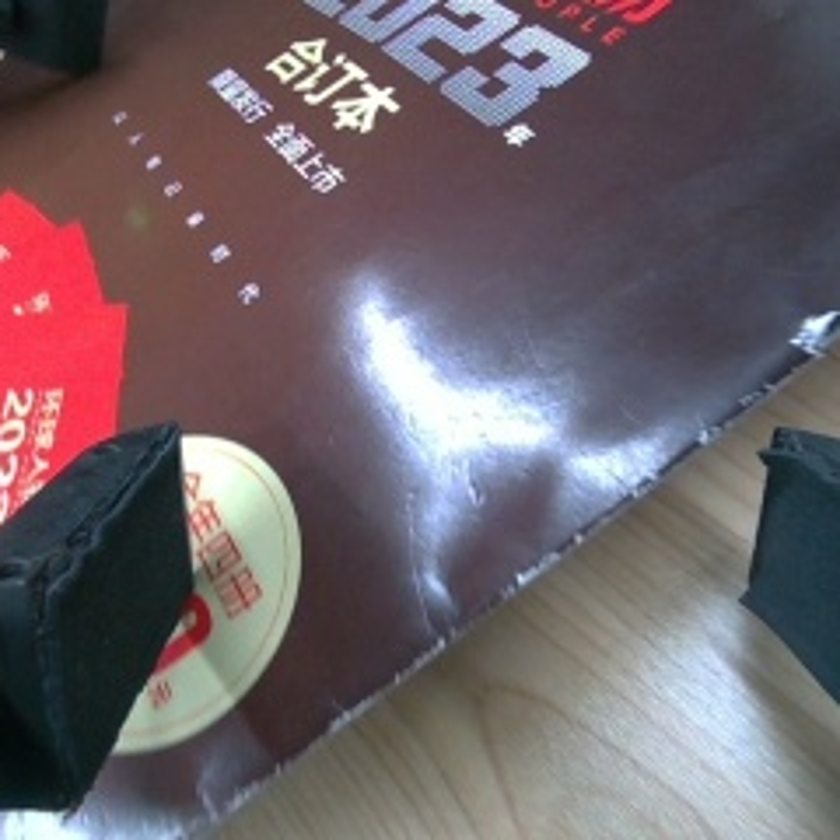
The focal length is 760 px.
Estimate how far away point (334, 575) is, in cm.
9.0
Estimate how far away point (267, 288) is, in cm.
13.3
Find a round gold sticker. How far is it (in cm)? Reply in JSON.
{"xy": [232, 586], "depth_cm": 9.3}
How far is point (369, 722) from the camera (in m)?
0.121
